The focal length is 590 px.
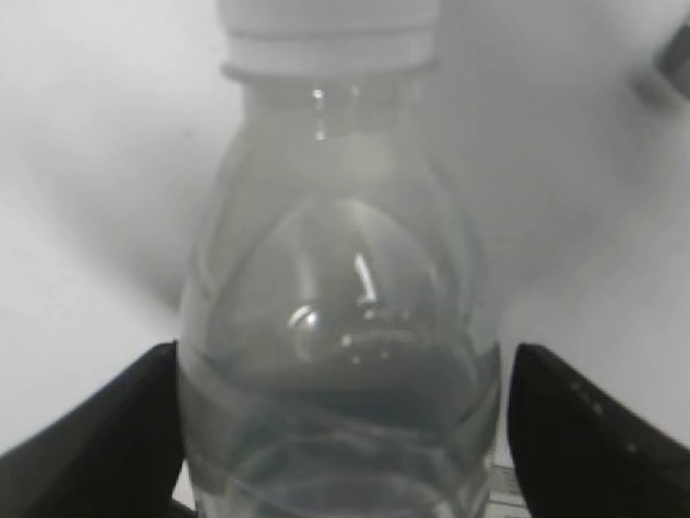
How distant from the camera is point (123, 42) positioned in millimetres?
119

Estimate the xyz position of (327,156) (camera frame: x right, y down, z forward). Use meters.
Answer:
(-0.004, -0.022, 0.125)

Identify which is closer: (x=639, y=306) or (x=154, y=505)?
(x=154, y=505)

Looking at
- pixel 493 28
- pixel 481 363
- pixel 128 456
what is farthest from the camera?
pixel 481 363

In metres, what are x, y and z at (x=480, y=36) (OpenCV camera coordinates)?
(0.027, -0.045, 0.118)

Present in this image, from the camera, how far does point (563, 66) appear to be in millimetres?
121

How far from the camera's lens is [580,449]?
0.091 meters

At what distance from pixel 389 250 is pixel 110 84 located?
0.229 feet

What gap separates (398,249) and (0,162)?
9.2 centimetres

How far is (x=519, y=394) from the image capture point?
0.115 meters

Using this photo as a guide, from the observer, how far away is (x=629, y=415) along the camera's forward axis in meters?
0.091

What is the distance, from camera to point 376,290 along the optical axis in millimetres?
133

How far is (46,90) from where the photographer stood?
0.407 feet

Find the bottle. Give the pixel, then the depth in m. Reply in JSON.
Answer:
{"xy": [335, 323], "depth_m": 0.133}

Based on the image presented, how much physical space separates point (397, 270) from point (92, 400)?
67mm

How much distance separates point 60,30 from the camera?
0.389ft

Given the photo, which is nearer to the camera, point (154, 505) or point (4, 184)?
point (154, 505)

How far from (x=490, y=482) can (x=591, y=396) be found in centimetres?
8.1
